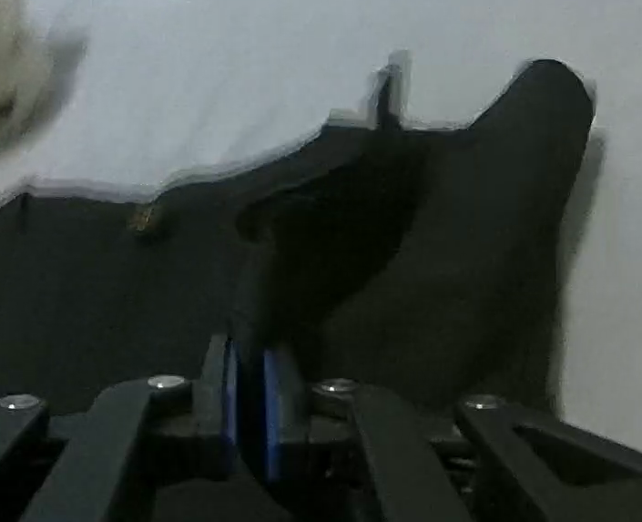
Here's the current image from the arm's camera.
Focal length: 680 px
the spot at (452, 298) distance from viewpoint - 193 millimetres
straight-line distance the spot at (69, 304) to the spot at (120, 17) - 304 millimetres
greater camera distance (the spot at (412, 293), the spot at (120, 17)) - the spot at (120, 17)
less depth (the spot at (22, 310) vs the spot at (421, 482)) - the spot at (421, 482)
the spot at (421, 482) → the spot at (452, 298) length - 121 millimetres
